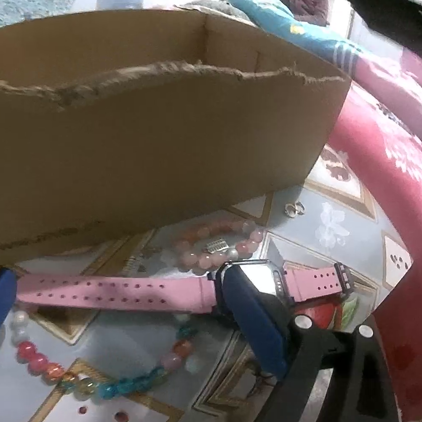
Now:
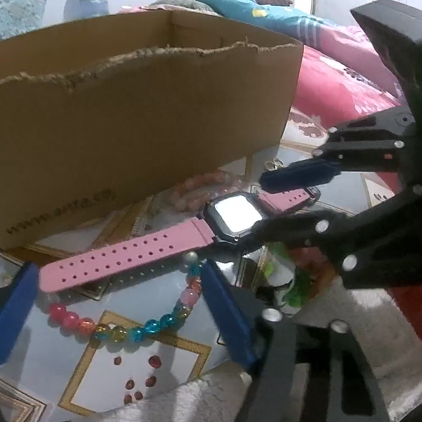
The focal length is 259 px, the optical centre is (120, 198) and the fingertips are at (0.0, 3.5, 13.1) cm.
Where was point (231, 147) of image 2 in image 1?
[251, 183]
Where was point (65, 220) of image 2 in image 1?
[48, 245]
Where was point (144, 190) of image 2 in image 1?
[143, 222]
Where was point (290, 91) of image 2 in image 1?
[328, 128]
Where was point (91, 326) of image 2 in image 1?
[59, 373]
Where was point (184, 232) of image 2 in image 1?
[184, 288]
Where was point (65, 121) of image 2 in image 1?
[53, 144]
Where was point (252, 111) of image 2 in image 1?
[284, 147]
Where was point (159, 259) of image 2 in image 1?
[147, 311]
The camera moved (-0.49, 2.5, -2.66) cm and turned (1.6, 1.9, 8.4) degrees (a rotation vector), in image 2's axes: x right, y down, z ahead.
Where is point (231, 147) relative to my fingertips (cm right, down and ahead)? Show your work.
Match in image 1: (251, 183)
Lens distortion: too large to triangulate
Estimated depth ≈ 20.5 cm
Right of the camera ≈ 9.5 cm
Down from the camera ≈ -4.4 cm
From the fingertips = (right, down, depth) - fingertips = (9.5, -4.4, 20.5) - (0.0, 3.5, 13.1) = (9.5, -7.9, 7.4) cm
Would the fingertips close on that exact spot? no
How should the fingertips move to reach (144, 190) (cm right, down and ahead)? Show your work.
Match in image 1: (143, 222)
Lens distortion: small
Corrected for the turn = (143, 222) rotated by (-1.6, -1.9, -8.4) degrees = (138, 226)
Shift in y = 226 - 190 = 36 px
Pixels from centre = 226 - 198 = 28 px
Depth = (focal length × move down - pixels from centre × move ahead) / shift = (259 × 2.5 - 28 × (-2.66)) / 36 = (647.5 - (-74.48)) / 36 = 721.98 / 36 = 20.1 cm
Right of the camera = (x - centre x) × depth / focal length = (144 - 120) × 20.1 / 259 = 1.9 cm
Down from the camera = (y - centre y) × depth / focal length = (190 - 198) × 20.1 / 259 = -0.6 cm
From the fingertips = (right, down, depth) - fingertips = (1.9, -0.6, 20.1) - (0.0, 3.5, 13.1) = (1.9, -4.1, 7.0) cm
Would the fingertips close on that exact spot? no
